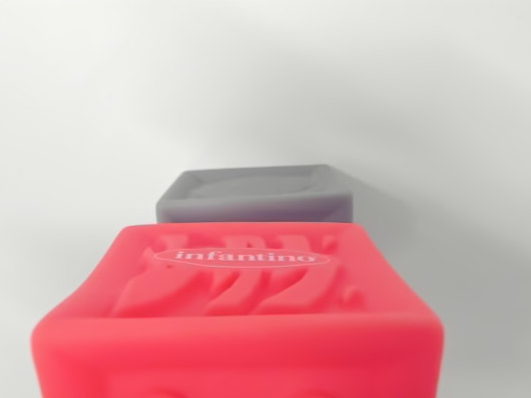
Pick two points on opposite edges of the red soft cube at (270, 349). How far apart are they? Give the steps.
Physical size ≈ 5.7 cm
Edge pixels: (32, 349), (442, 349)
Size in the image = 442 - 32 = 410 px
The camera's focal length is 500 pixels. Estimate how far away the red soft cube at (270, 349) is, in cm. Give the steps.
Distance = focal length * physical size / size in the image = 500 * 5.7 / 410 = 7.0 cm
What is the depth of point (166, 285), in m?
0.081
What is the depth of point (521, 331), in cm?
20.2
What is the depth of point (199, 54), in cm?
17.2
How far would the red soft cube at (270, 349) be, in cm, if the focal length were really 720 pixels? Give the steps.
Distance = focal length * physical size / size in the image = 720 * 5.7 / 410 = 10.0 cm
